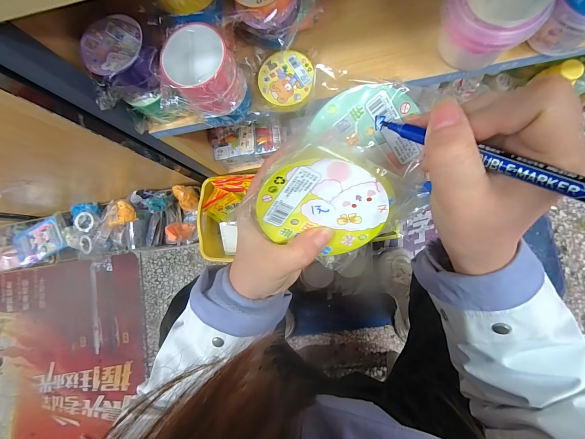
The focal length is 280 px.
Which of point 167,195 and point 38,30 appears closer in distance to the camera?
point 38,30

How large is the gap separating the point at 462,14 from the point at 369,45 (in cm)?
13.0

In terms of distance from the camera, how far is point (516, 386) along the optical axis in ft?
0.730

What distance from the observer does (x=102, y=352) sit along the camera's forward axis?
0.873m

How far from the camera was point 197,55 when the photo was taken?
14.19 inches

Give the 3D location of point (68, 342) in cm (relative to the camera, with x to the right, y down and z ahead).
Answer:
(-72.7, 39.9, 90.6)

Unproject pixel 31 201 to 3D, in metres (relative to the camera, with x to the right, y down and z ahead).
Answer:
(-0.789, -0.055, 0.844)

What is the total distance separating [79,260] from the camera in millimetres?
875

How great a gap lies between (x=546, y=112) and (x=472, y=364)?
0.220m

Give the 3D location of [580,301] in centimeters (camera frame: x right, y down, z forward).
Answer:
(73.1, 20.9, 70.9)

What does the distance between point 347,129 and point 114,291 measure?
0.979m

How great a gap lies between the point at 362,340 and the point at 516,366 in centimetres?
59.6

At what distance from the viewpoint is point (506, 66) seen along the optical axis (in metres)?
0.410

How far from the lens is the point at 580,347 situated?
0.209m

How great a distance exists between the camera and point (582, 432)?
192mm

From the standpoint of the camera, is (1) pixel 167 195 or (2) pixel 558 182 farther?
(1) pixel 167 195

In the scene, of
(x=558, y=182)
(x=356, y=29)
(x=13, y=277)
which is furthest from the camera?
(x=13, y=277)

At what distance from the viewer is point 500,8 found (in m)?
0.300

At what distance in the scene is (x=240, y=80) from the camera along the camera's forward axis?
0.394 meters

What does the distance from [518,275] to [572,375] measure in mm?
101

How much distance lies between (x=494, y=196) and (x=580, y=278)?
0.863 metres

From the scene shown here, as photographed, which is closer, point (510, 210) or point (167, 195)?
point (510, 210)

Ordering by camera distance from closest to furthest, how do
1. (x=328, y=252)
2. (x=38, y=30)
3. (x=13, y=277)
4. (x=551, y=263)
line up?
(x=328, y=252) < (x=38, y=30) < (x=551, y=263) < (x=13, y=277)
